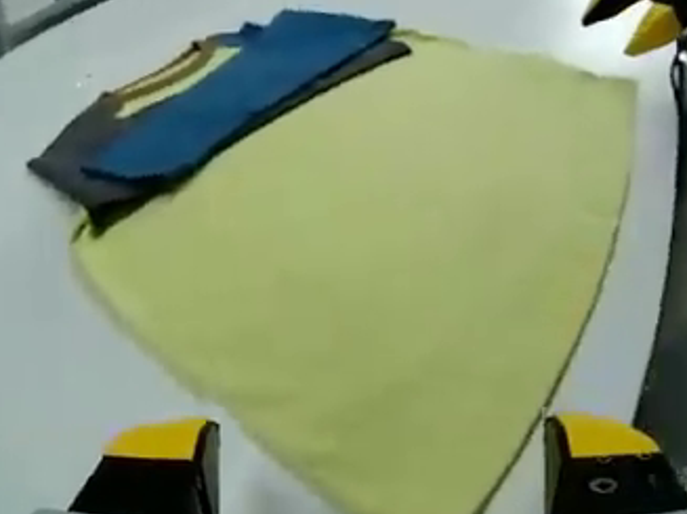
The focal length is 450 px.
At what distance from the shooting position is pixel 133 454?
0.089 m

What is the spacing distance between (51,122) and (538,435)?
1.555ft

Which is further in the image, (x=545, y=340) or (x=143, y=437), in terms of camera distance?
(x=545, y=340)

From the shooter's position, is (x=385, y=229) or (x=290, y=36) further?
(x=290, y=36)

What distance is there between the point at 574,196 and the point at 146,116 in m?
0.318

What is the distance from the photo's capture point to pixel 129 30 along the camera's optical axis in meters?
0.571

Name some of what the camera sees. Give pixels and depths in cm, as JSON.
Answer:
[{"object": "yellow template cloth", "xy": [417, 244], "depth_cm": 20.6}]

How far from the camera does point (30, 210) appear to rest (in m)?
0.264

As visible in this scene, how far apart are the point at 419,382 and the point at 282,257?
0.291 ft

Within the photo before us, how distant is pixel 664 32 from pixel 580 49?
0.131 metres

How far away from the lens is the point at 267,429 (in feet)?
0.500

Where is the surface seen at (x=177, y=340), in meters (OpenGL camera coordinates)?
(-0.072, -0.037, -0.182)

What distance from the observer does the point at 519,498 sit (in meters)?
0.124

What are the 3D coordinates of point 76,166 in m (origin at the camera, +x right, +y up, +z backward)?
(-0.198, 0.061, -0.281)

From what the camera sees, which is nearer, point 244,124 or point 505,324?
point 505,324

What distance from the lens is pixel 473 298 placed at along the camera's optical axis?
7.13 inches

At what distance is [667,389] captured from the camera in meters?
0.138

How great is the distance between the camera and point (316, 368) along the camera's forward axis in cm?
16.8
